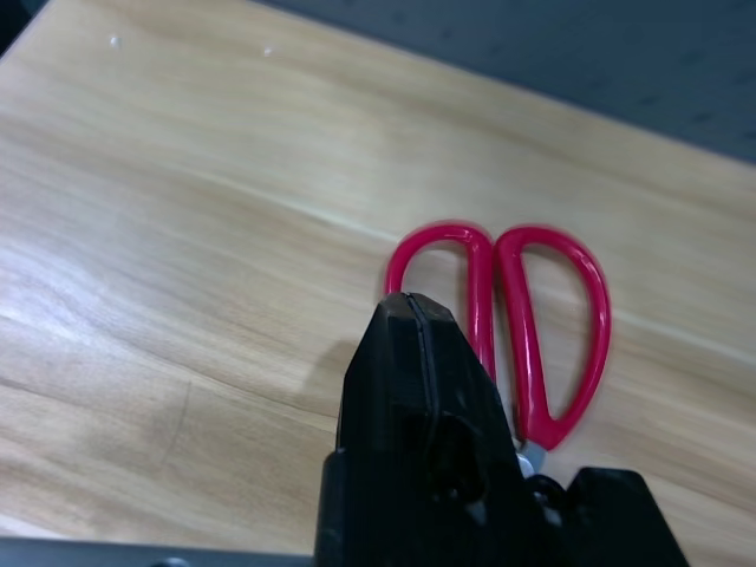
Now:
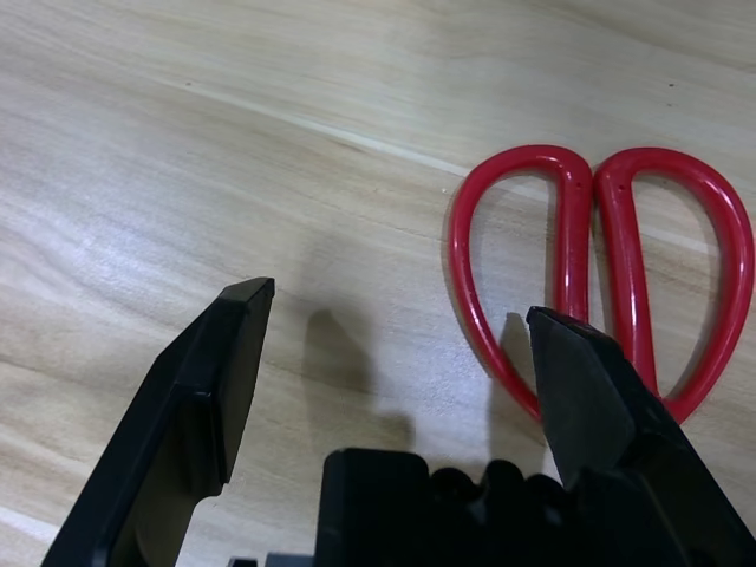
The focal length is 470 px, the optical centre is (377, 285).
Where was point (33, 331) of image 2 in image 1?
[49, 362]
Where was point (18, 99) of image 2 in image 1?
[50, 176]
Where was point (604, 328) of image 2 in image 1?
[508, 362]
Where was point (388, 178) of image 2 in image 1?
[347, 247]
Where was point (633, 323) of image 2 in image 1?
[527, 357]
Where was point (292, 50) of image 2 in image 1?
[275, 148]
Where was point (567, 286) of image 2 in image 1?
[476, 329]
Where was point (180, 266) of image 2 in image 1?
[178, 311]
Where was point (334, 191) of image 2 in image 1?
[305, 256]
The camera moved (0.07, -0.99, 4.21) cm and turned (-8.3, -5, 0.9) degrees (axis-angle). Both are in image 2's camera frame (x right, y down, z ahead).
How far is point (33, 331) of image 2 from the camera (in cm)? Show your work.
Match in image 1: (49, 362)
Lens distortion: small
With the camera's turn undone = (49, 362) rotated by (8.3, 5, -0.9) degrees = (111, 295)
Parallax in x = 111 - 33 = 78 px
Pixels from centre = 111 - 377 = -266 px
Depth = (focal length * move right - pixels from centre * move ahead) / parallax = (470 * 0.07 - (-266) * 4.21) / 78 = (32.9 - (-1119.86)) / 78 = 1152.76 / 78 = 14.8 cm
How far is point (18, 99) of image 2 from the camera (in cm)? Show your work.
Match in image 1: (50, 176)
Lens distortion: small
With the camera's turn undone = (50, 176) rotated by (8.3, 5, -0.9) degrees = (93, 114)
Parallax in x = 93 - 18 = 75 px
Pixels from centre = 93 - 377 = -284 px
Depth = (focal length * move right - pixels from centre * move ahead) / parallax = (470 * 0.07 - (-284) * 4.21) / 75 = (32.9 - (-1195.64)) / 75 = 1228.54 / 75 = 16.4 cm
